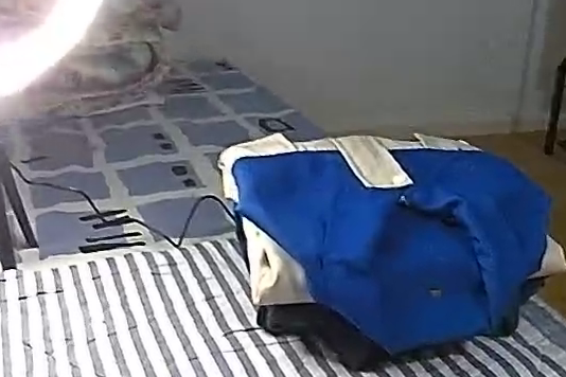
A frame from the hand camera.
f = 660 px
Prompt: Moving the bright blue garment at <432, 262> which way, right or left, would make it more off-centre in the picture?
a: left
b: right
Response: b

Prompt: One statement says the bright blue garment at <432, 262> is right of the image centre; another says it is left. Which should be rejected, the second or the first?
a: the first
b: the second
Response: b

